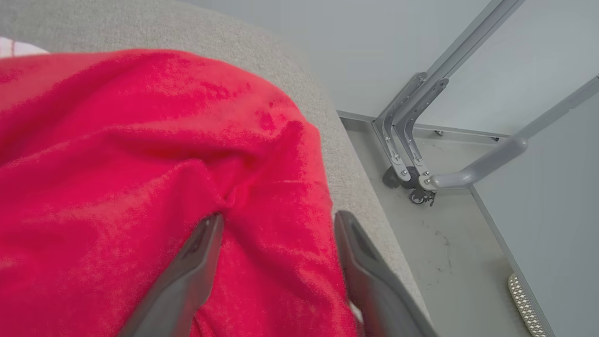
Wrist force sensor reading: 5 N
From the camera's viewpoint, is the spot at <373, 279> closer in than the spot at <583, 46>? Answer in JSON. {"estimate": true}
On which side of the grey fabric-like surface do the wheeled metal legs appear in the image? To its right
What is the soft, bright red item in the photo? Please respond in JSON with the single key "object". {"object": "red cloth"}
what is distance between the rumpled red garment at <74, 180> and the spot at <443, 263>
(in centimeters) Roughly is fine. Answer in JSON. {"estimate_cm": 79}
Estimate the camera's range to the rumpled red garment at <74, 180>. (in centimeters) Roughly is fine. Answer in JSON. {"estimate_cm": 9}
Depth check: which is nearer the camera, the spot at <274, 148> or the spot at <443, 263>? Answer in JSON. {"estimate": "spot at <274, 148>"}
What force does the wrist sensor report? The wrist force sensor reports 5 N.
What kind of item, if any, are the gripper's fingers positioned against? A piece of fabric
